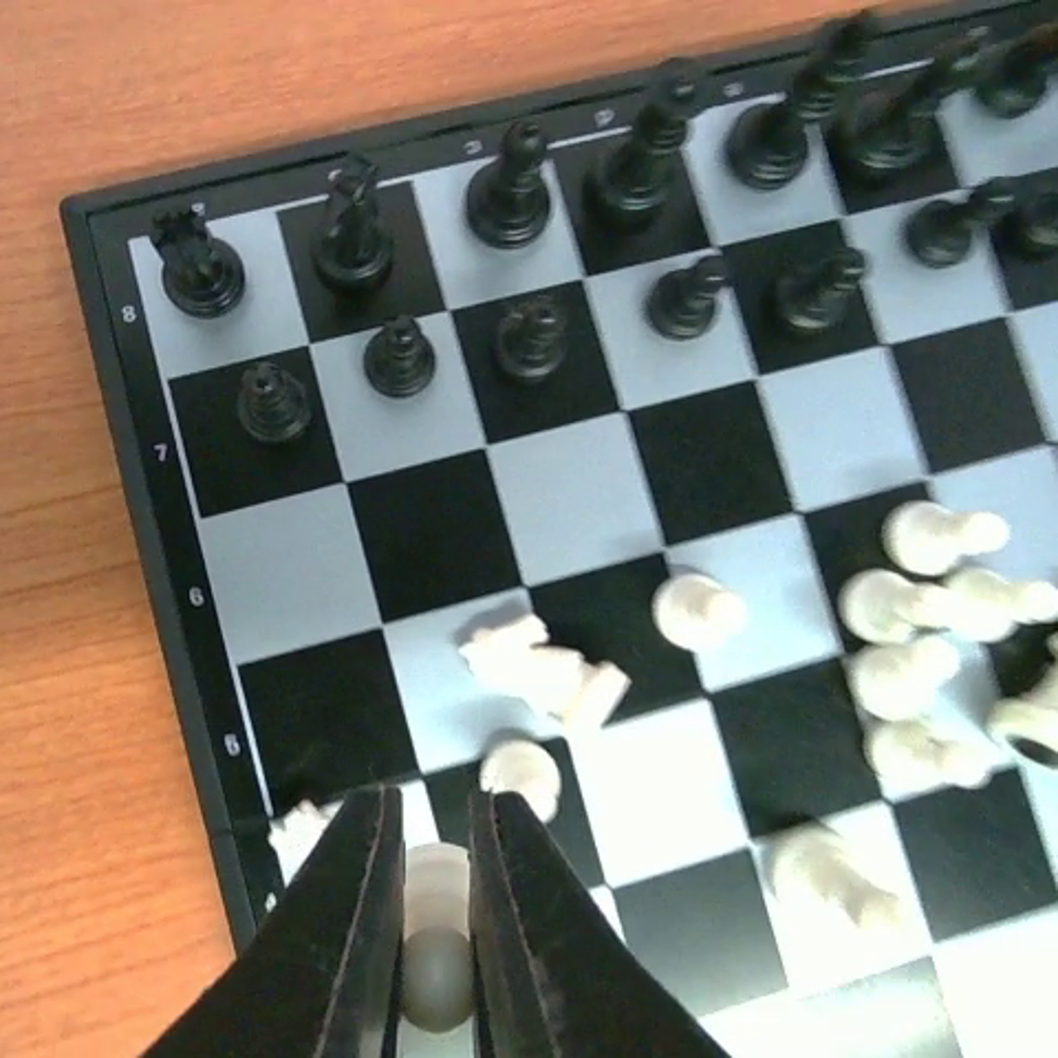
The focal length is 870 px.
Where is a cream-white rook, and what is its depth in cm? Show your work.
Location: (884, 607)
Edges: (838, 606), (953, 606)
Size in the image = 953 - 838 = 115 px
Actual size ≈ 2.4 cm
Distance = focal length × actual size / size in the image = 870 × 2.4 / 115 = 18.2 cm
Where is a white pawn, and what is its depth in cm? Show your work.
Location: (929, 538)
Edges: (945, 508), (945, 571)
Size in the image = 571 - 508 = 63 px
Actual size ≈ 1.4 cm
Distance = focal length × actual size / size in the image = 870 × 1.4 / 63 = 19.3 cm
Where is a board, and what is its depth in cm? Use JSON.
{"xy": [320, 567], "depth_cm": 18.3}
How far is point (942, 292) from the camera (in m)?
0.197
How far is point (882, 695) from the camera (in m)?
0.177
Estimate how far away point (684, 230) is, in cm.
19.6
